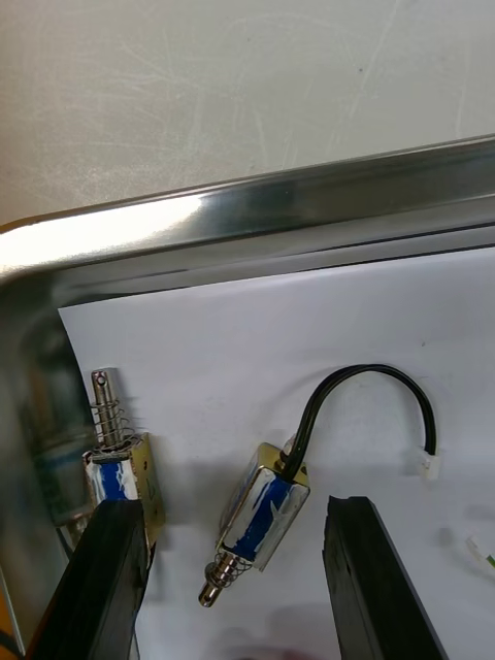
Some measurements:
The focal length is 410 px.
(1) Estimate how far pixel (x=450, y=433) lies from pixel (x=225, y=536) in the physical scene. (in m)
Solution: 0.07 metres.
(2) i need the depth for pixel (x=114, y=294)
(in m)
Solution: 0.12 metres.
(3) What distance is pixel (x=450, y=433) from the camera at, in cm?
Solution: 12 centimetres.
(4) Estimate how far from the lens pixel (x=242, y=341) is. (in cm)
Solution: 12 centimetres.
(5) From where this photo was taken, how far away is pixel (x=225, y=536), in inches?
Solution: 5 inches.
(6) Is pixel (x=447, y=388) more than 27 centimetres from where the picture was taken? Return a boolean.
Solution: False
